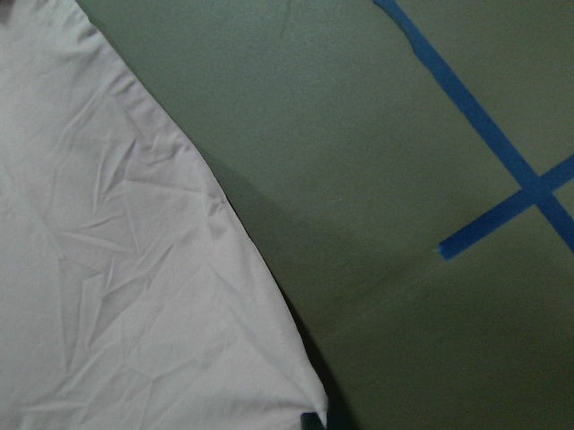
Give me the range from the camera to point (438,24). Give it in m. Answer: Around 0.237 meters.
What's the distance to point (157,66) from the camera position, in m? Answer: Roughly 0.273 meters.
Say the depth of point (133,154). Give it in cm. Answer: Looks like 26.9 centimeters.
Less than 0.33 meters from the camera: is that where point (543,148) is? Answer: yes
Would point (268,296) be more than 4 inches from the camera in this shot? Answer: yes
